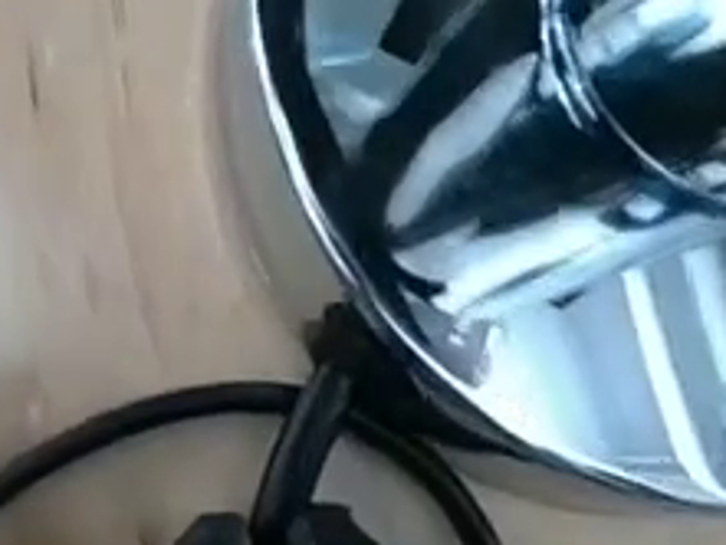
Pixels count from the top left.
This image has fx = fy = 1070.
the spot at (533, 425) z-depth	3.8 inches.
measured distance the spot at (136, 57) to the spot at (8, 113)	0.5 inches.
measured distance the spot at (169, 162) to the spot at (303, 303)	0.7 inches.
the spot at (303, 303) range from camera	4.1 inches.
